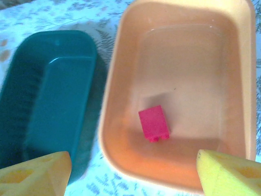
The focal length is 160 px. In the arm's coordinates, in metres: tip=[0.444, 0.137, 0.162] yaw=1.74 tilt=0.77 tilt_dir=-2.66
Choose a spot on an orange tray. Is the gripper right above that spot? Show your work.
Orange tray: pixel (118, 81)
Spot straight below the gripper: (161, 149)
Gap right in the picture ≈ -0.048 m
Gap up in the picture ≈ 0.092 m
Picture right, in the arm's axes = (cos(yaw), sin(yaw)) = (cos(1.74), sin(1.74)) = (-0.168, 0.986)
Picture up, in the arm's axes = (-sin(yaw), cos(yaw)) = (-0.986, -0.168)
Move = gap right × picture right + gap up × picture up = -0.048 × (-0.168, 0.986) + 0.092 × (-0.986, -0.168) = (-0.083, -0.063) m
Goal = tip + move = (0.444, 0.137) + (-0.083, -0.063) = (0.361, 0.074) m
Distance to move = √((-0.083)² + (-0.063)²) = 0.104 m
Lined up (within 0.02 m)? 0.104 ≥ 0.02, so no
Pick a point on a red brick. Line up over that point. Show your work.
Red brick: pixel (154, 123)
Spot straight below the gripper: (161, 149)
Gap right in the picture ≈ -0.003 m
Gap up in the picture ≈ 0.033 m
Picture right, in the arm's axes = (cos(yaw), sin(yaw)) = (cos(1.74), sin(1.74)) = (-0.168, 0.986)
Picture up, in the arm's axes = (-sin(yaw), cos(yaw)) = (-0.986, -0.168)
Move = gap right × picture right + gap up × picture up = -0.003 × (-0.168, 0.986) + 0.033 × (-0.986, -0.168) = (-0.032, -0.009) m
Goal = tip + move = (0.444, 0.137) + (-0.032, -0.009) = (0.412, 0.128) m
Distance to move = √((-0.032)² + (-0.009)²) = 0.033 m
Lined up already (within 0.02 m)? 0.033 ≥ 0.02, so no
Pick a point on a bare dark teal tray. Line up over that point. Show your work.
Bare dark teal tray: pixel (53, 93)
Spot straight below the gripper: (161, 149)
Gap right in the picture ≈ -0.197 m
Gap up in the picture ≈ 0.104 m
Picture right, in the arm's axes = (cos(yaw), sin(yaw)) = (cos(1.74), sin(1.74)) = (-0.168, 0.986)
Picture up, in the arm's axes = (-sin(yaw), cos(yaw)) = (-0.986, -0.168)
Move = gap right × picture right + gap up × picture up = -0.197 × (-0.168, 0.986) + 0.104 × (-0.986, -0.168) = (-0.069, -0.212) m
Goal = tip + move = (0.444, 0.137) + (-0.069, -0.212) = (0.375, -0.075) m
Distance to move = √((-0.069)² + (-0.212)²) = 0.223 m
Lined up already (within 0.02 m)? 0.223 ≥ 0.02, so no
